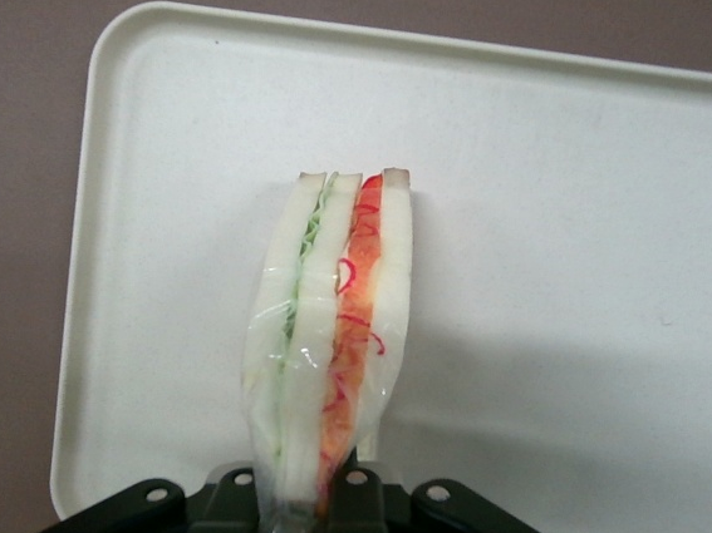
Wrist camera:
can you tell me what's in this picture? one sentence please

a black gripper is at a plastic-wrapped sandwich with green and orange-red fillings, over a pale tray on a brownish surface.

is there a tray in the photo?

yes, there's a pale tray in view.

Where along the depth axis is the surface at (62,184), counting from the camera (mm)?

239 millimeters.

What's the range from the camera to the sandwich at (330,340) (mm)?

123 millimeters.

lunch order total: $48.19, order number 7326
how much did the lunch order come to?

it came to $48.19

What depth does the camera see the surface at (211,230) at (mm)?

233 millimeters.

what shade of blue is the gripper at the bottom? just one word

black

